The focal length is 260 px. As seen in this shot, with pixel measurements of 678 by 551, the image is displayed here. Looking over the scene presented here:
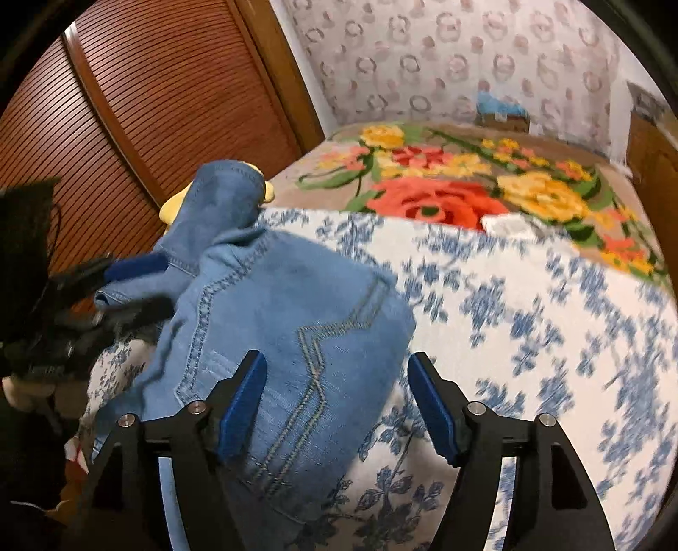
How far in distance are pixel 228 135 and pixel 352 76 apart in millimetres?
1207

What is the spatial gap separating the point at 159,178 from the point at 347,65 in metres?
1.549

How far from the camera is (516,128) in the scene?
116.8 cm

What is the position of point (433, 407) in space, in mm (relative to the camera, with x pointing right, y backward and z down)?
(31, -80, 37)

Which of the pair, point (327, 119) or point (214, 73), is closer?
point (214, 73)

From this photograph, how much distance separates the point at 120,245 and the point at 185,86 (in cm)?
59.4

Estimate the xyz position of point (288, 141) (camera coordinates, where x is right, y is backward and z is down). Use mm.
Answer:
(-232, -1154, -729)

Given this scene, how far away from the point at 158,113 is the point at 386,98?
1494 mm

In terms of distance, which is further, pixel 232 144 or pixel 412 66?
pixel 412 66

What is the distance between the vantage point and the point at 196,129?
74.7cm

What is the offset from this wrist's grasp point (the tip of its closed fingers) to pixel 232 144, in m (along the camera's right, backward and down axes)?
(-0.412, -0.777, -0.624)

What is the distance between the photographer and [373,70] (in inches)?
54.00

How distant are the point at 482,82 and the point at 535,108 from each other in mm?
371

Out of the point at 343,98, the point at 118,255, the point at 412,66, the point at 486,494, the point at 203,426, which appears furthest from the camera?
the point at 343,98

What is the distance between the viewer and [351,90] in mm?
1566

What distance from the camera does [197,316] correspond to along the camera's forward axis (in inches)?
5.60

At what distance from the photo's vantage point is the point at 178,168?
2.428 ft

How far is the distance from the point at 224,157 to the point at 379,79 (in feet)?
4.189

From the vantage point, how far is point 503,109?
1.166 meters

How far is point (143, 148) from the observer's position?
605 mm

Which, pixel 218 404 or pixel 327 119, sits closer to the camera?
pixel 218 404

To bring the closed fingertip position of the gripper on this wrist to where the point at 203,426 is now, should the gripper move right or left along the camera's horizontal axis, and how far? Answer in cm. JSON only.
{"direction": "left", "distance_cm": 4.0}

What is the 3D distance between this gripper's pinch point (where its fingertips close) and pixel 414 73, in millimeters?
1902

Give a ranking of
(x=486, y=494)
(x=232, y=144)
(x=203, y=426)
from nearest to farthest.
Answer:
(x=486, y=494) → (x=203, y=426) → (x=232, y=144)

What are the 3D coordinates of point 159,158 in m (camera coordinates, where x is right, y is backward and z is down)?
(-0.576, -0.670, -0.437)

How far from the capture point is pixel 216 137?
83.1cm

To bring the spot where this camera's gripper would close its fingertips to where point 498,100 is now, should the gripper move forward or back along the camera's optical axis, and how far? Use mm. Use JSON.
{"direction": "forward", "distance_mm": 1013}
